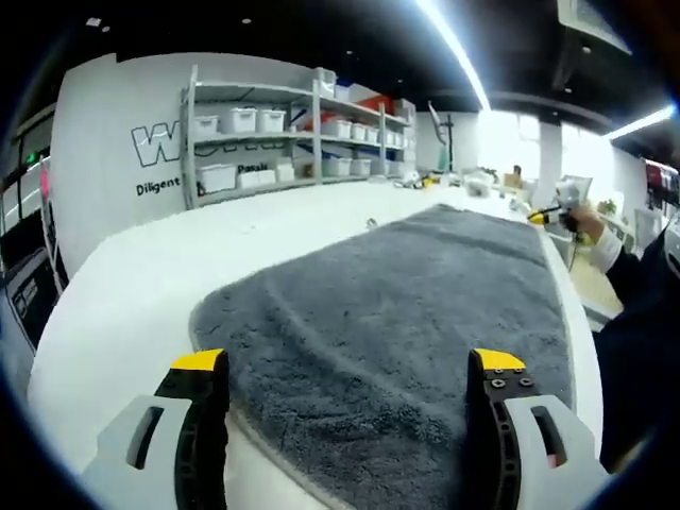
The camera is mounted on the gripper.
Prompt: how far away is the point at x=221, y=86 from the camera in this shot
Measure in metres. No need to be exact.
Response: 1.4 m

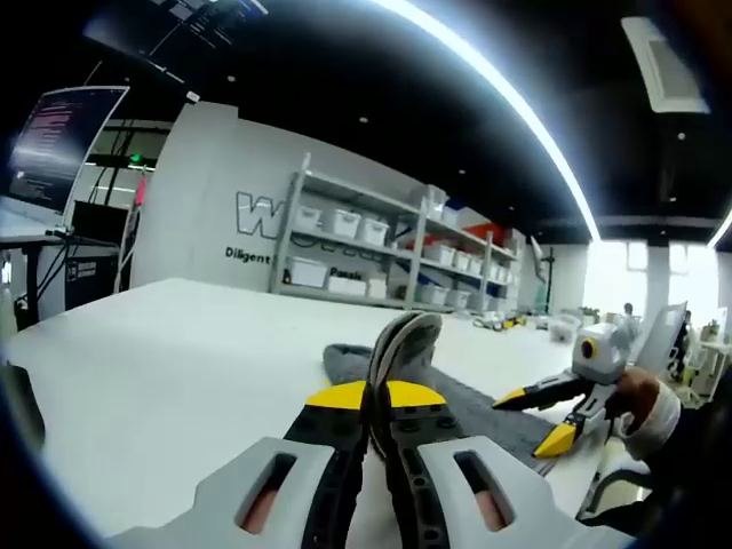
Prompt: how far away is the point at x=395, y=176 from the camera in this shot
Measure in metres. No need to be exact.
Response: 3.5 m

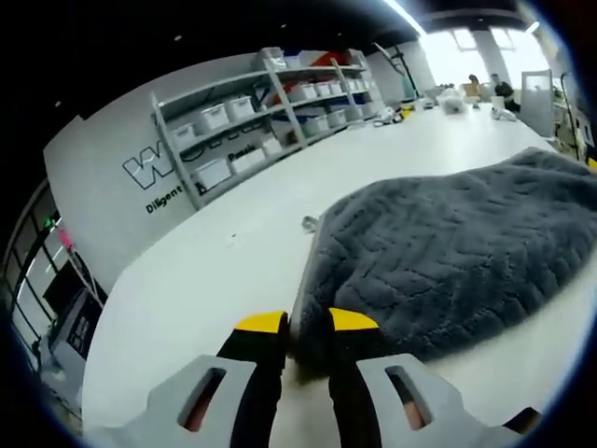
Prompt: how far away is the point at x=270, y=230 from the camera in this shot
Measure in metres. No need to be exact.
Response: 0.3 m

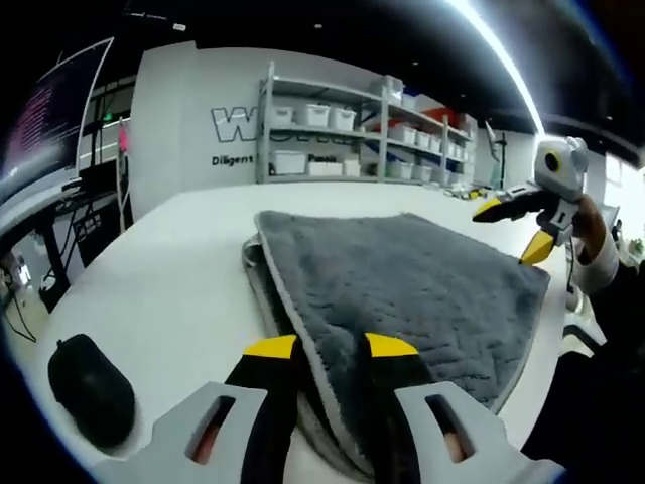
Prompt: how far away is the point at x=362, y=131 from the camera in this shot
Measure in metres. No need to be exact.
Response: 2.6 m

